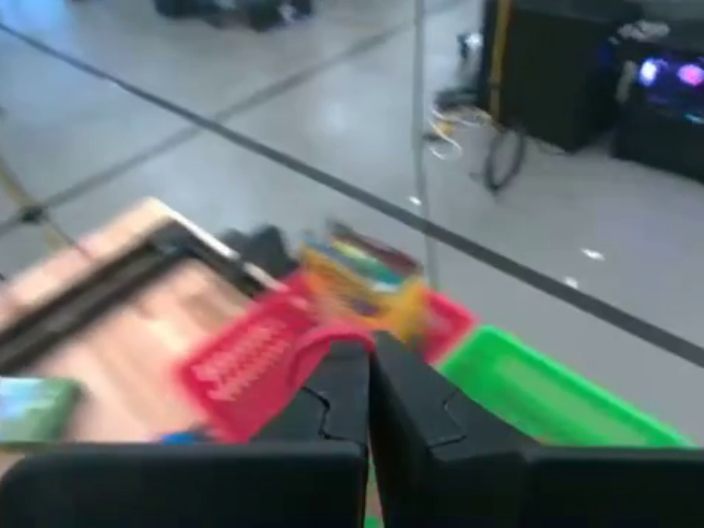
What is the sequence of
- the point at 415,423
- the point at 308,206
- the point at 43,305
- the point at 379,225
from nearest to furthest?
the point at 415,423, the point at 43,305, the point at 379,225, the point at 308,206

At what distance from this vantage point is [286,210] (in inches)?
84.50

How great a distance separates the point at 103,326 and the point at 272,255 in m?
0.23

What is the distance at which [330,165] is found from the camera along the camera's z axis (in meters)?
2.40

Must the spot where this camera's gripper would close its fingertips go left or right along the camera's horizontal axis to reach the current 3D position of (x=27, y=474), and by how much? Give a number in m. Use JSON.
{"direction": "left", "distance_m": 0.028}

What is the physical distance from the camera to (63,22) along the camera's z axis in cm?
491.8

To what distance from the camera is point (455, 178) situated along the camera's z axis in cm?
219.6

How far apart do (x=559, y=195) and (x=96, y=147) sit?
8.481ft

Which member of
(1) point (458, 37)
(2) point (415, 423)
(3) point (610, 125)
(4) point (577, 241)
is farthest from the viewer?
(1) point (458, 37)

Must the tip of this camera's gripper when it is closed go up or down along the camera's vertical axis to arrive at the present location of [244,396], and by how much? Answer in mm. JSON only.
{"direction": "down", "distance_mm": 60}

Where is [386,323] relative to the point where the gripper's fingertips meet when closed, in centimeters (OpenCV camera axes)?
(1.4, 1.4, 15.4)

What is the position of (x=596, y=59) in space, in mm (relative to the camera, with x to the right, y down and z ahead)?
(979, -823, 1953)

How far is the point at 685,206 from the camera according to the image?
1.91m

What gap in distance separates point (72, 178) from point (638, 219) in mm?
2759

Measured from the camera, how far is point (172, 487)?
3.3 cm

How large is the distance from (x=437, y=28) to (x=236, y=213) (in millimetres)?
2415

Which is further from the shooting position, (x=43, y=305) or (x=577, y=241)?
(x=577, y=241)

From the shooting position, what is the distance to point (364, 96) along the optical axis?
2.94 m

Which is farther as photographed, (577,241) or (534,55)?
(534,55)

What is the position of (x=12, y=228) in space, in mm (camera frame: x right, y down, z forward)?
(-1692, -180, 2255)

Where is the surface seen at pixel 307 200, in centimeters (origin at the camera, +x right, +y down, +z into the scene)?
(-21.0, -29.4, 218.7)

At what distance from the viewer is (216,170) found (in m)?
2.46

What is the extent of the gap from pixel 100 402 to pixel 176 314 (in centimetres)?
13.0

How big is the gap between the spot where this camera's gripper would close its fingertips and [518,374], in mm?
193

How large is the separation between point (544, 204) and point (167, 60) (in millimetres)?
3257

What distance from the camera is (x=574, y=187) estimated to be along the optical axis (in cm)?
206.1

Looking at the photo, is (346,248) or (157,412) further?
(157,412)
